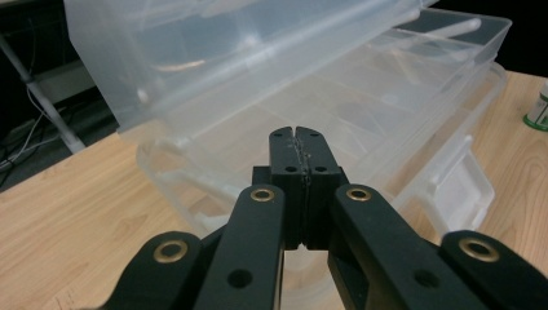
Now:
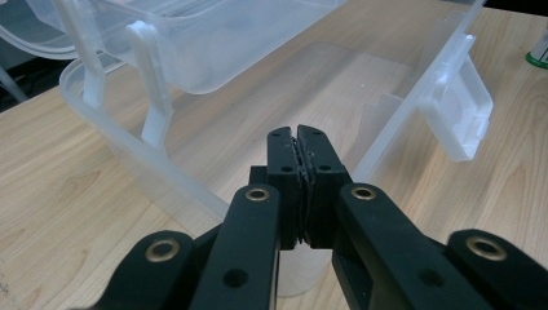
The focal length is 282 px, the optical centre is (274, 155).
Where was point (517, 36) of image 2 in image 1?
[516, 97]
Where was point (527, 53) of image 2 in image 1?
[525, 115]
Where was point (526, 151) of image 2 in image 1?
[518, 211]
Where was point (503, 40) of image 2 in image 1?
[503, 101]
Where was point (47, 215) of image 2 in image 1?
[105, 251]
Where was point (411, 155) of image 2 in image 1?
[413, 211]
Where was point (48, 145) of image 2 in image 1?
[104, 189]
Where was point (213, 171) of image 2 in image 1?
hidden
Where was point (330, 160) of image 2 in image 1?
on the gripper
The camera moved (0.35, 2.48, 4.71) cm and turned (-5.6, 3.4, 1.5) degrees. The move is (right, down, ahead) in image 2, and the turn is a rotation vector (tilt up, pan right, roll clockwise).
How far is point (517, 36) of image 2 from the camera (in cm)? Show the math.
Match in image 1: (516, 97)
Lens distortion: small
Without the rotation = (516, 97) rotated by (5.6, -3.4, -1.5) degrees = (492, 65)
Parallax in y = 65 - 36 = 29 px
Pixels from centre = 65 - 155 = -90 px
Depth = (focal length × move down - pixels from centre × move ahead) / parallax = (282 × 2.48 - (-90) × 4.71) / 29 = (699.36 - (-423.9)) / 29 = 1123.26 / 29 = 38.7 cm
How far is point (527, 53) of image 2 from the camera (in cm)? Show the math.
Match in image 1: (525, 115)
Lens distortion: small
Without the rotation = (525, 115) rotated by (5.6, -3.4, -1.5) degrees = (499, 83)
Parallax in y = 83 - 53 = 30 px
Pixels from centre = 83 - 155 = -72 px
Depth = (focal length × move down - pixels from centre × move ahead) / parallax = (282 × 2.48 - (-72) × 4.71) / 30 = (699.36 - (-339.12)) / 30 = 1038.48 / 30 = 34.6 cm
